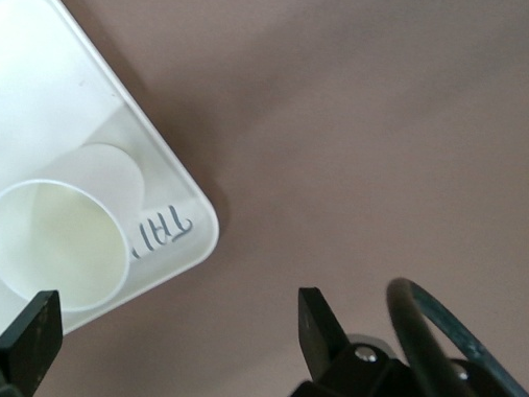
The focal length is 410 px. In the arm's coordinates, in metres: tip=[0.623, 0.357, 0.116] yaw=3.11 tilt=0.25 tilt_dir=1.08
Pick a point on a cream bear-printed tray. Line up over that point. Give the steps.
Cream bear-printed tray: at (5, 88)
Spot straight below the gripper: (207, 178)
Offset right in the image ~ -0.130 m
Offset up in the image ~ 0.063 m
Image right, in the arm's axes = (cos(yaw), sin(yaw)) = (cos(3.11), sin(3.11)) = (-1.000, 0.032)
Image up, in the arm's axes = (-sin(yaw), cos(yaw)) = (-0.032, -1.000)
Move = offset right * image right + offset up * image up = -0.130 * (-1.000, 0.032) + 0.063 * (-0.032, -1.000) = (0.128, -0.067) m
Target = tip + move = (0.623, 0.357) + (0.128, -0.067) = (0.751, 0.290) m
Distance to move = sqrt(0.128**2 + (-0.067)**2) = 0.144 m
Lined up to begin with (within 0.02 m)? 0.144 >= 0.02, so no
